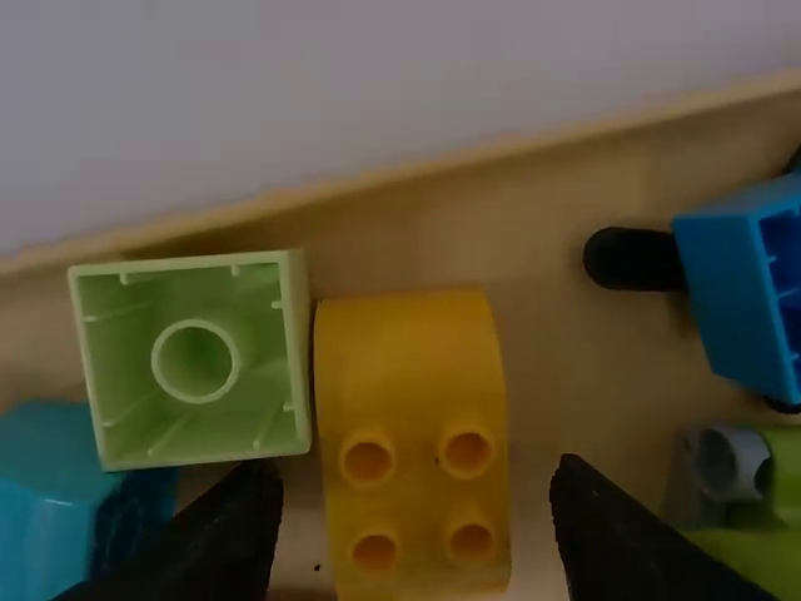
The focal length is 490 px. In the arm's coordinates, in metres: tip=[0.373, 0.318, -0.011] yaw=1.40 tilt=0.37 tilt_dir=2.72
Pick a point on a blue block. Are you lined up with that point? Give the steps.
Blue block: pixel (739, 288)
Going straight down, the gripper lands at: (413, 482)
Offset right in the image ≈ 0.053 m
Offset up in the image ≈ 0.039 m
Image right, in the arm's axes = (cos(yaw), sin(yaw)) = (cos(1.40), sin(1.40)) = (0.170, 0.985)
Image up, in the arm's axes = (-sin(yaw), cos(yaw)) = (-0.985, 0.170)
Move = offset right × image right + offset up × image up = 0.053 × (0.170, 0.985) + 0.039 × (-0.985, 0.170) = (-0.029, 0.059) m
New position = tip + move = (0.373, 0.318) + (-0.029, 0.059) = (0.344, 0.377) m
Length of the move = √((-0.029)² + 0.059²) = 0.066 m
Lined up (within 0.02 m)? 0.066 ≥ 0.02, so no
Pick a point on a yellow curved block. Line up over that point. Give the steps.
Yellow curved block: pixel (411, 415)
Going straight down, the gripper lands at: (413, 482)
Offset right in the image ≈ -0.001 m
Offset up in the image ≈ 0.017 m
Image right, in the arm's axes = (cos(yaw), sin(yaw)) = (cos(1.40), sin(1.40)) = (0.170, 0.985)
Image up, in the arm's axes = (-sin(yaw), cos(yaw)) = (-0.985, 0.170)
Move = offset right × image right + offset up × image up = -0.001 × (0.170, 0.985) + 0.017 × (-0.985, 0.170) = (-0.017, 0.002) m
New position = tip + move = (0.373, 0.318) + (-0.017, 0.002) = (0.356, 0.320) m
Length of the move = √((-0.017)² + 0.002²) = 0.017 m
Lined up before the move (within 0.02 m)? 0.017 < 0.02, so yes
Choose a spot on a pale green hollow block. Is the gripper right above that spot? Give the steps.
Pale green hollow block: pixel (195, 358)
Going straight down, the gripper lands at: (413, 482)
Offset right in the image ≈ -0.037 m
Offset up in the image ≈ 0.027 m
Image right, in the arm's axes = (cos(yaw), sin(yaw)) = (cos(1.40), sin(1.40)) = (0.170, 0.985)
Image up, in the arm's axes = (-sin(yaw), cos(yaw)) = (-0.985, 0.170)
Move = offset right × image right + offset up × image up = -0.037 × (0.170, 0.985) + 0.027 × (-0.985, 0.170) = (-0.033, -0.032) m
New position = tip + move = (0.373, 0.318) + (-0.033, -0.032) = (0.340, 0.286) m
Length of the move = √((-0.033)² + (-0.032)²) = 0.046 m
Lined up (within 0.02 m)? 0.046 ≥ 0.02, so no
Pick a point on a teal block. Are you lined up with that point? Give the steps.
Teal block: pixel (51, 502)
Going straight down, the gripper lands at: (413, 482)
Offset right in the image ≈ -0.054 m
Offset up in the image ≈ 0.009 m, ignoring height (the point only appears below the landing spot because of the viewpoint)
Image right, in the arm's axes = (cos(yaw), sin(yaw)) = (cos(1.40), sin(1.40)) = (0.170, 0.985)
Image up, in the arm's axes = (-sin(yaw), cos(yaw)) = (-0.985, 0.170)
Move = offset right × image right + offset up × image up = -0.054 × (0.170, 0.985) + 0.009 × (-0.985, 0.170) = (-0.018, -0.052) m
New position = tip + move = (0.373, 0.318) + (-0.018, -0.052) = (0.355, 0.266) m
Length of the move = √((-0.018)² + (-0.052)²) = 0.055 m
Lined up (within 0.02 m)? 0.055 ≥ 0.02, so no
